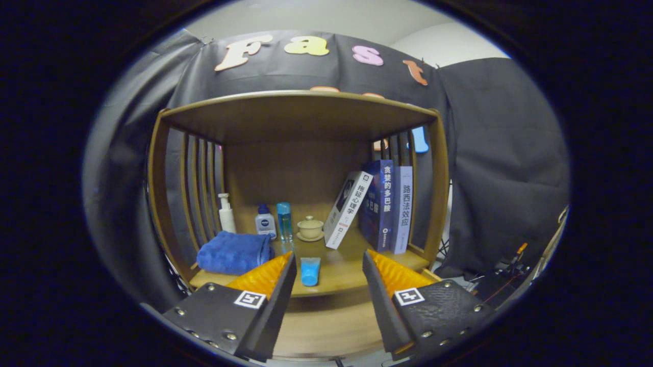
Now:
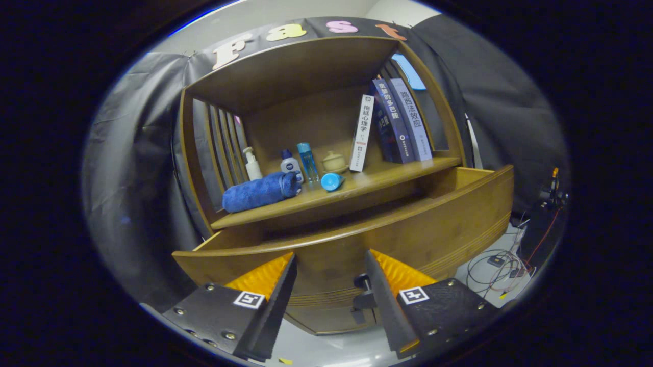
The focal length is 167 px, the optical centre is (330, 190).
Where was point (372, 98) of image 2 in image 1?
[371, 177]
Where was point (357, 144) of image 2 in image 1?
[339, 225]
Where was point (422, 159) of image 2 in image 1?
[395, 253]
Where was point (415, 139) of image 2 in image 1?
[396, 235]
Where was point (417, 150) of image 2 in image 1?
[395, 244]
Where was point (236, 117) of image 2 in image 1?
[218, 147]
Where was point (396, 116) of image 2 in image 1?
[387, 209]
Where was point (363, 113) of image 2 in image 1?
[355, 195]
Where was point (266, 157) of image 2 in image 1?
[241, 199]
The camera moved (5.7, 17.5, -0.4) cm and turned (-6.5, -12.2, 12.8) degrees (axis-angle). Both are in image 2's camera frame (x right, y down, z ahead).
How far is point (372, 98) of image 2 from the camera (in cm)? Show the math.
In image 1: (371, 177)
Lens distortion: too large to triangulate
Depth ≈ 38.7 cm
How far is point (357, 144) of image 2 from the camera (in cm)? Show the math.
In image 1: (339, 225)
Lens distortion: too large to triangulate
Depth ≈ 42.3 cm
